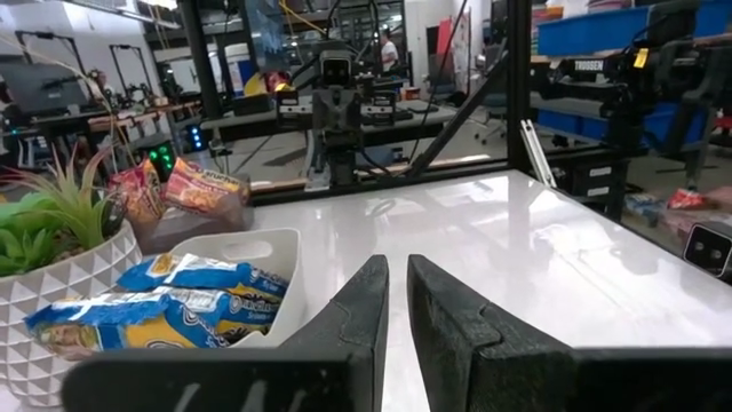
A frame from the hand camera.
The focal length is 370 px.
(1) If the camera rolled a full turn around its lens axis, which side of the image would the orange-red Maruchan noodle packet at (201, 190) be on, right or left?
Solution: Left.
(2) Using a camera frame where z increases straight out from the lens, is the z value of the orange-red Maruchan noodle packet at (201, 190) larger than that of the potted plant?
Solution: Yes.
